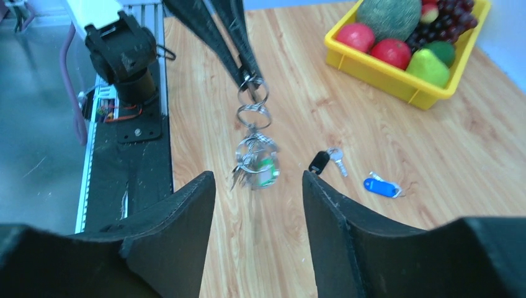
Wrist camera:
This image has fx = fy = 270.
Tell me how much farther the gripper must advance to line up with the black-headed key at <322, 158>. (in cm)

roughly 18.2 cm

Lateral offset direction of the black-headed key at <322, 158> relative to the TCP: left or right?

right

